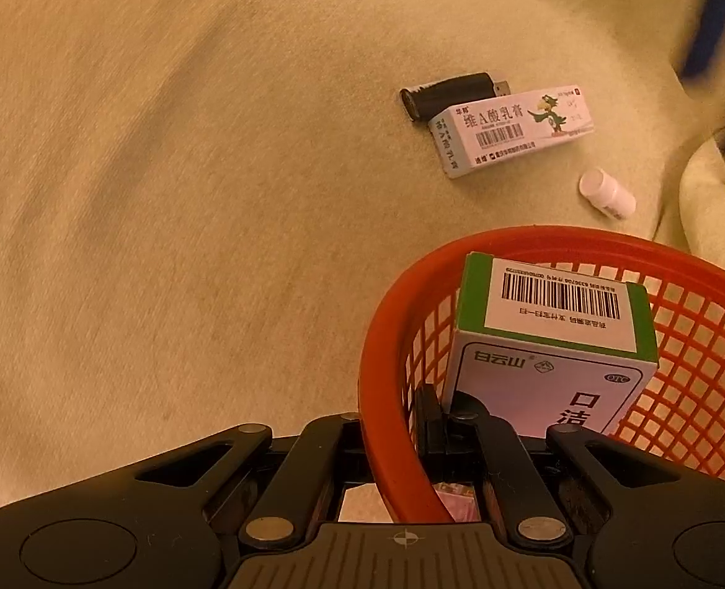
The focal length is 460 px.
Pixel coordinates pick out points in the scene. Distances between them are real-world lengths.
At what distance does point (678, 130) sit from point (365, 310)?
0.43m

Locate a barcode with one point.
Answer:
[559, 295]

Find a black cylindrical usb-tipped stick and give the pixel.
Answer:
(454, 93)

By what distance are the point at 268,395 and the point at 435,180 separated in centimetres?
18.5

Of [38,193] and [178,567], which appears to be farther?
[38,193]

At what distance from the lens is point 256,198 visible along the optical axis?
0.889 feet

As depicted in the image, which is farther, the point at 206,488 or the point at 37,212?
the point at 37,212

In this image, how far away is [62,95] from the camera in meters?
0.23

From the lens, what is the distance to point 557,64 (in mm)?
366

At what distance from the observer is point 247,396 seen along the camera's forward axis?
265 millimetres

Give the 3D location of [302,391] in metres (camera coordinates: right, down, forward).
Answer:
(-0.037, 0.060, 0.278)

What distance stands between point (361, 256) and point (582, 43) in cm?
34.0

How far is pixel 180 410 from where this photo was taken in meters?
0.25

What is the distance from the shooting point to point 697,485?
0.187 feet

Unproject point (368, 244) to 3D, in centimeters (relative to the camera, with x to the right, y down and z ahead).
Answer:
(0.4, -3.2, 29.7)

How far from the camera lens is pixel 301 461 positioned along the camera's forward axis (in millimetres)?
78

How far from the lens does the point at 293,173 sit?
28.0cm

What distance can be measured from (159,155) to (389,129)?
0.16 m

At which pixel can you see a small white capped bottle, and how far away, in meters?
[606,190], 0.373 meters

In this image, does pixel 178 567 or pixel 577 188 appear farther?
pixel 577 188
